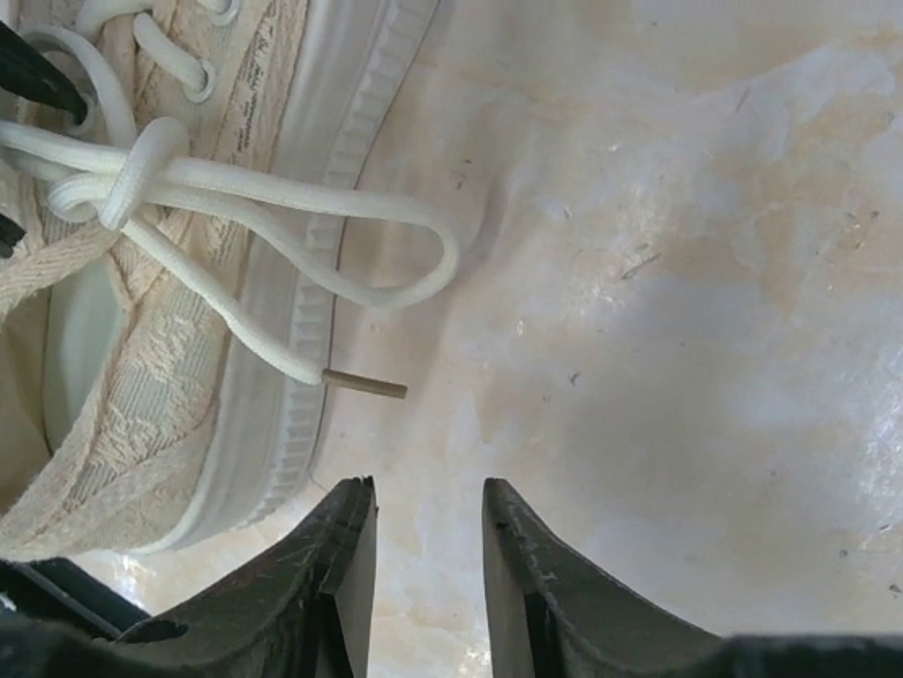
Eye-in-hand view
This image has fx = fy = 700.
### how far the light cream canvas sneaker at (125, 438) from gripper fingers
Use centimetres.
About 6.9cm

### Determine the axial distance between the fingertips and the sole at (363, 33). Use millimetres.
About 71mm

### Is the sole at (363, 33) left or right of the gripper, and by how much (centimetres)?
Left 1.2cm

